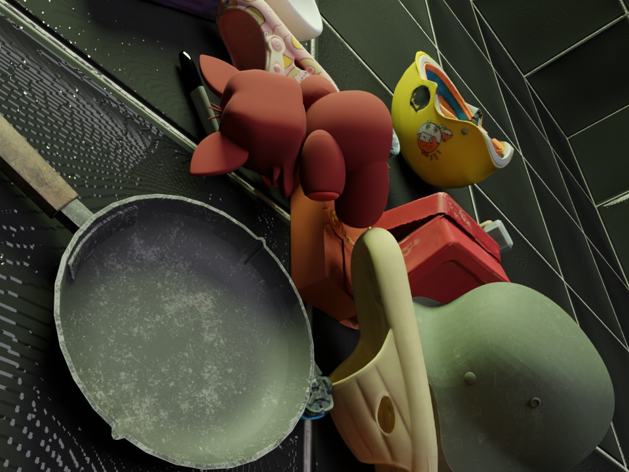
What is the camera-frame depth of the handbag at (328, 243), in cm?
66.5
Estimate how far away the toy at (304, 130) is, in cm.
59.3
